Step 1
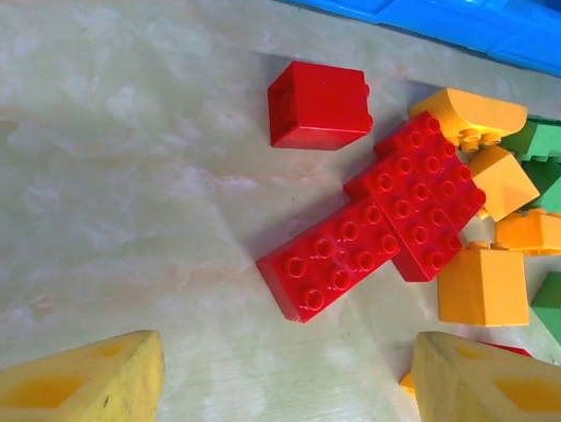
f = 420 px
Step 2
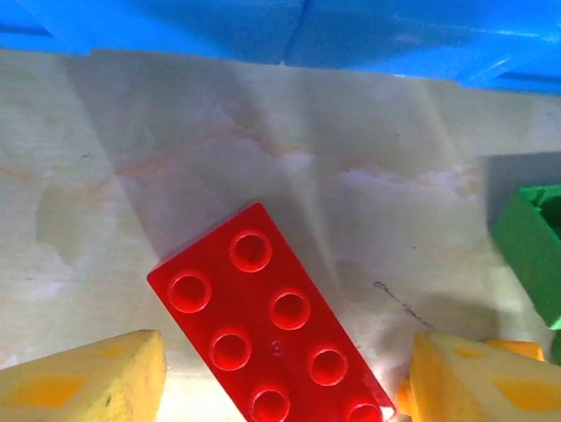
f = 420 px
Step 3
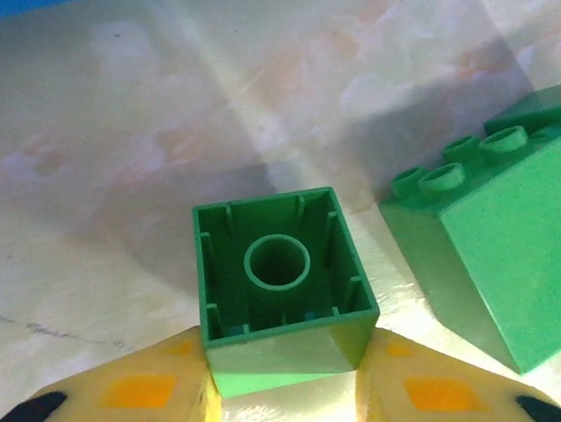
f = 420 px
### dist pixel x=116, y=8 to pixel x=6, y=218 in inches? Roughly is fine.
2 inches

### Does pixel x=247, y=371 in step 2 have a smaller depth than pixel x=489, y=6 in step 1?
yes

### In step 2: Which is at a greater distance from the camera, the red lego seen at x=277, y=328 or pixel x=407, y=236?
pixel x=407, y=236

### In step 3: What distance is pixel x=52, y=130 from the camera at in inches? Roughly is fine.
4 inches

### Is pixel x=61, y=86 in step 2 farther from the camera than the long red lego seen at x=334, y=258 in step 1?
no

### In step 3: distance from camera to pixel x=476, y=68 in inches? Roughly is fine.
4 inches

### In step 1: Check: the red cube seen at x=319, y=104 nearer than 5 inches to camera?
no

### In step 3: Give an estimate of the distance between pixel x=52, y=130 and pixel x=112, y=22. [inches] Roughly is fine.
1 inch

